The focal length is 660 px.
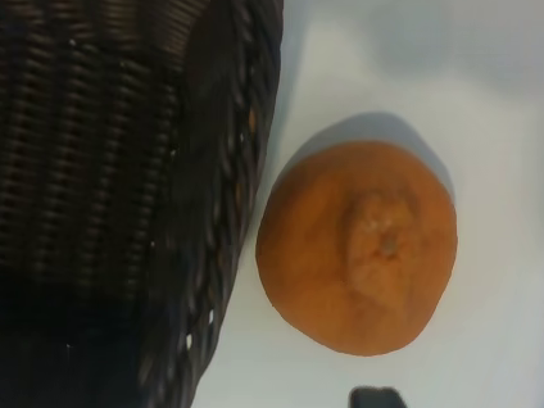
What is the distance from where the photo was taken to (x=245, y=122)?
0.715 feet

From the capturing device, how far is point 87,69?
303 mm

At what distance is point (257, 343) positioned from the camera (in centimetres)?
34.3

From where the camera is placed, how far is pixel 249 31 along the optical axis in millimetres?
219

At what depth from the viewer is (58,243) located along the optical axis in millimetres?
306

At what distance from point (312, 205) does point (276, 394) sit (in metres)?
0.11

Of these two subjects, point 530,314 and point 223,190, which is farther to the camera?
point 530,314

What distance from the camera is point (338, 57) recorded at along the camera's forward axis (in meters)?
0.34

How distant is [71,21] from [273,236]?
131 mm

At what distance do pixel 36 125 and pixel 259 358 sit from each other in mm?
161

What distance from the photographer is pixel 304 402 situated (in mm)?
344

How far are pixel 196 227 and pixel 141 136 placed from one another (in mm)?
101

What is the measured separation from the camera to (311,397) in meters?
0.34

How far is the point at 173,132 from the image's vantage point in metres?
0.31

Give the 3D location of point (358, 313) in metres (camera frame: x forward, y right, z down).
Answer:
(0.299, 0.039, 0.050)

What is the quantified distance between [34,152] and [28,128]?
0.43 inches

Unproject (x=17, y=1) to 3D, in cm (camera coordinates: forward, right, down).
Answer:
(29.0, -11.1, -8.8)

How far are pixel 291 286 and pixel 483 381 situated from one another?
12.5 centimetres

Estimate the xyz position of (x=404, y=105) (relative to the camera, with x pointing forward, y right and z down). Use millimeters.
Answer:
(345, 69, -51)

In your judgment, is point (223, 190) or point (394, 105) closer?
point (223, 190)
